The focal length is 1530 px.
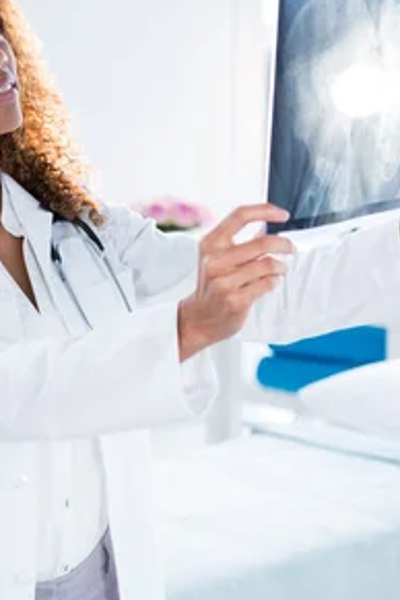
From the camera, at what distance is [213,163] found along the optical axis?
4395 millimetres

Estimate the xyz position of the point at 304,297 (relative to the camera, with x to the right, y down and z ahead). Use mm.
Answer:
(114, -2, 1683)

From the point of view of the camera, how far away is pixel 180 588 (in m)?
1.89

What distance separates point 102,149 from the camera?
4.08 metres

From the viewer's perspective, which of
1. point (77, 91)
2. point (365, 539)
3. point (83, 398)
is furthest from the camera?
point (77, 91)

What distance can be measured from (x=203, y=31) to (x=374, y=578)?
248 cm

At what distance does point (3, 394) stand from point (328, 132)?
1.41 feet

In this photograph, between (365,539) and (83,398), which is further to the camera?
(365,539)

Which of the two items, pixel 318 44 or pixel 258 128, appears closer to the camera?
pixel 318 44

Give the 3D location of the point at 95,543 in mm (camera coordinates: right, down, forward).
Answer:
(-105, 246, 1540)

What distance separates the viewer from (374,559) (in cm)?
212

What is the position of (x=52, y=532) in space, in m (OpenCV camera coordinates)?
(-0.14, 0.23, 1.49)

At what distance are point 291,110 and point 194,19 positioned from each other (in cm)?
293

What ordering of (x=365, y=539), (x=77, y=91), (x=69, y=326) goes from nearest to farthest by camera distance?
(x=69, y=326)
(x=365, y=539)
(x=77, y=91)

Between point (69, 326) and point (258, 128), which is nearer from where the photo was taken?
point (69, 326)

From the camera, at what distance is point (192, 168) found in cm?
434

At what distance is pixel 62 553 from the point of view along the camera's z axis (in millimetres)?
1495

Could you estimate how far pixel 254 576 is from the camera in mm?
1967

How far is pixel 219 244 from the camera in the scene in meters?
1.25

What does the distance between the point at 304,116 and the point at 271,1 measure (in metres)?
3.33

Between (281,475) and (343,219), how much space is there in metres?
0.92

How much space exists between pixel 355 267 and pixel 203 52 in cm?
274

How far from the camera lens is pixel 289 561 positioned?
2014 millimetres
